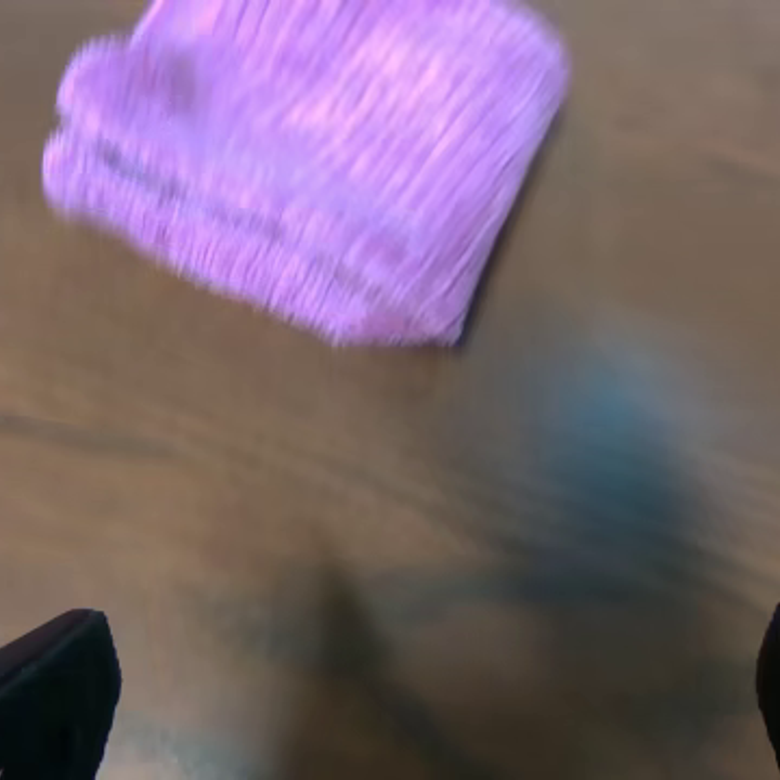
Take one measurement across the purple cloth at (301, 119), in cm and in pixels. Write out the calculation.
Actual size ≈ 14.6 cm
Edges: (109, 37), (509, 209)
Apparent size = √((509 - 109)² + (209 - 37)²) = 435 px
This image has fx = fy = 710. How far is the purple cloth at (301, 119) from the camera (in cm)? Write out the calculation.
Distance = focal length × actual size / apparent size = 710 × 14.6 / 435 = 23.8 cm
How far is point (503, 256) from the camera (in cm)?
25.4
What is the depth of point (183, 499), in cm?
20.2
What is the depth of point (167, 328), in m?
0.23
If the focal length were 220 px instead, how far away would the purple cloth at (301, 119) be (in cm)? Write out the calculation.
Distance = focal length × actual size / apparent size = 220 × 14.6 / 435 = 7.4 cm
